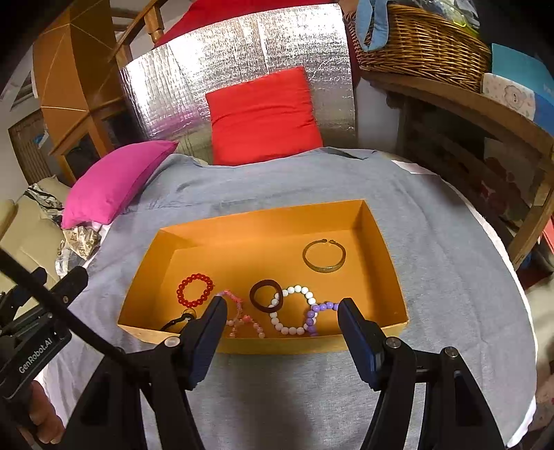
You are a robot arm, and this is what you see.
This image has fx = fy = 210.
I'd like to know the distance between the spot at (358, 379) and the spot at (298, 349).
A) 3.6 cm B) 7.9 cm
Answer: B)
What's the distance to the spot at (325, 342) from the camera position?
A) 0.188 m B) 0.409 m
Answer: A)
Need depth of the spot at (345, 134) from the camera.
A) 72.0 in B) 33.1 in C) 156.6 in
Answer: B)
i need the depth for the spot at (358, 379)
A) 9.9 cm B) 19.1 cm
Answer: B)
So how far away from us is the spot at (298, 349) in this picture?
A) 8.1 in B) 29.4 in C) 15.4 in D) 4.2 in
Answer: A)
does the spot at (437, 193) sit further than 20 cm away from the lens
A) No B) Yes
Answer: B)
